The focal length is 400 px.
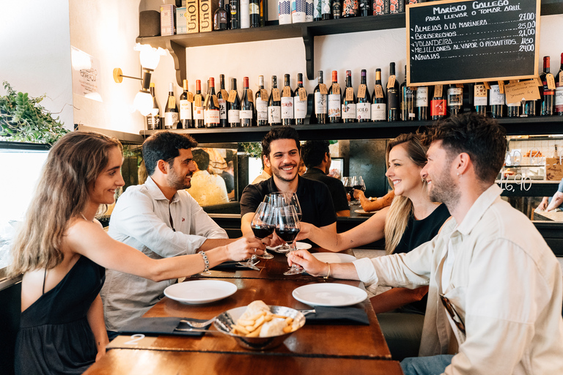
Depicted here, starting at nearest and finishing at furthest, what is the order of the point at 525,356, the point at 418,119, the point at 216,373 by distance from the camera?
1. the point at 216,373
2. the point at 525,356
3. the point at 418,119

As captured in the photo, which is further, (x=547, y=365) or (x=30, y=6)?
(x=30, y=6)

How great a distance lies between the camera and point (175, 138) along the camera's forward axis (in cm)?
216

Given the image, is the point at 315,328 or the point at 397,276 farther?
the point at 397,276

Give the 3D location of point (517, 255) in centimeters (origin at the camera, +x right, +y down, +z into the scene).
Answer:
(57, 16, 95)

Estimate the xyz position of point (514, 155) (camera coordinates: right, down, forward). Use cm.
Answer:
(169, -23, 288)

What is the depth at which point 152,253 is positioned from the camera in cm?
193

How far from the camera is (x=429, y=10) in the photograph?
2744mm

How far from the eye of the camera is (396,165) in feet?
6.66

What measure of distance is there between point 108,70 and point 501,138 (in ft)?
9.07

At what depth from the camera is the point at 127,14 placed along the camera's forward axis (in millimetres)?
3215

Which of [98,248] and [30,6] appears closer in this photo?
[98,248]

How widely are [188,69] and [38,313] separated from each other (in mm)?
2610

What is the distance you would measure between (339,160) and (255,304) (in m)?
2.33

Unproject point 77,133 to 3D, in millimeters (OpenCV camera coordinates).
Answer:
(-741, -195, 1441)

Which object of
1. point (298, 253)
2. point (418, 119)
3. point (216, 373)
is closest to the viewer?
point (216, 373)

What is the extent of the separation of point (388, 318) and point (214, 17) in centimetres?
263

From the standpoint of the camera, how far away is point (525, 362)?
3.25ft

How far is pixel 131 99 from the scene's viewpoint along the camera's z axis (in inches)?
131

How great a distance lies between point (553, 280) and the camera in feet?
3.26

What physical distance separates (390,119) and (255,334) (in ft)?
7.80

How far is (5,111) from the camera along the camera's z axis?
5.84ft

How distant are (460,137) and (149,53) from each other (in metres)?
2.56
